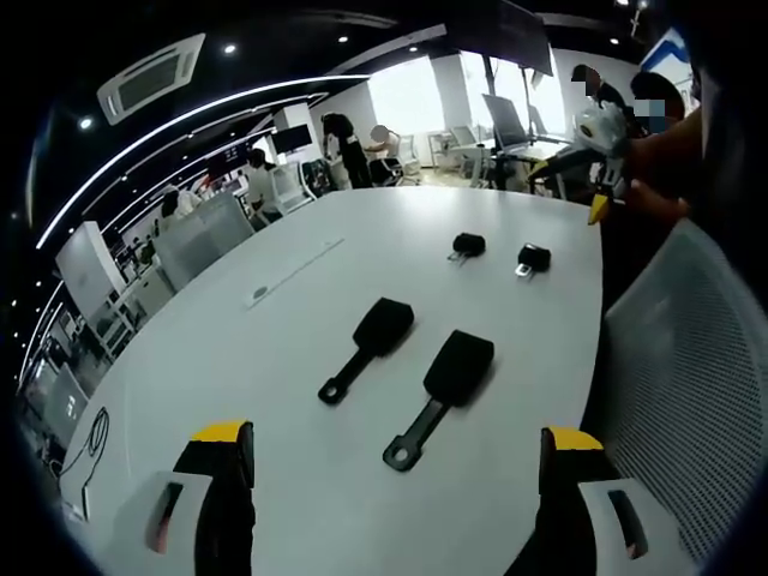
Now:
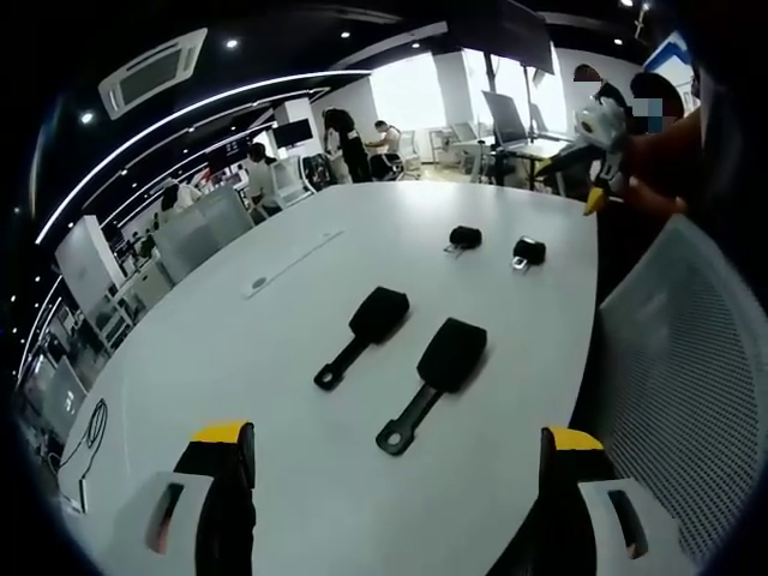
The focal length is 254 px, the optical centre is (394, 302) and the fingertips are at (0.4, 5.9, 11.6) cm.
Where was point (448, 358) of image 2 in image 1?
[455, 372]
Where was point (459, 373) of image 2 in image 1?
[465, 387]
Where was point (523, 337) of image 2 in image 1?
[530, 348]
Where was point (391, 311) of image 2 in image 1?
[396, 323]
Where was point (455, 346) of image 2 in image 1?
[462, 359]
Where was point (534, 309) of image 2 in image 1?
[540, 318]
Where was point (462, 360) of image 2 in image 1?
[469, 373]
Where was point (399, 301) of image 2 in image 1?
[403, 313]
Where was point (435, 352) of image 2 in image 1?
[441, 365]
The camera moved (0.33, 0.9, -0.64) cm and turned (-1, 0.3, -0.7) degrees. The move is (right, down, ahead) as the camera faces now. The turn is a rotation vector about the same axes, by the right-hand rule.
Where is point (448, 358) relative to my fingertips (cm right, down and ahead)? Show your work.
Same point in image 1: (455, 372)
Lens distortion: too large to triangulate
Depth by eye ~ 23.9 cm
Right of the camera ~ 5.3 cm
Down from the camera ~ 5.4 cm
Offset = (right, down, depth) - fingertips = (5.3, 5.4, 23.9) - (0.4, 5.9, 11.6) = (4.9, -0.5, 12.3) cm
Between the fingers? no
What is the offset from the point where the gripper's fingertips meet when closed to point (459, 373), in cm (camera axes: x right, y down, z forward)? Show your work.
Same point in image 1: (465, 387)
Lens distortion: too large to triangulate
Depth by eye ~ 23.8 cm
Right of the camera ~ 6.3 cm
Down from the camera ~ 7.0 cm
Offset = (right, down, depth) - fingertips = (6.3, 7.0, 23.8) - (0.4, 5.9, 11.6) = (5.9, 1.1, 12.2) cm
Between the fingers? no
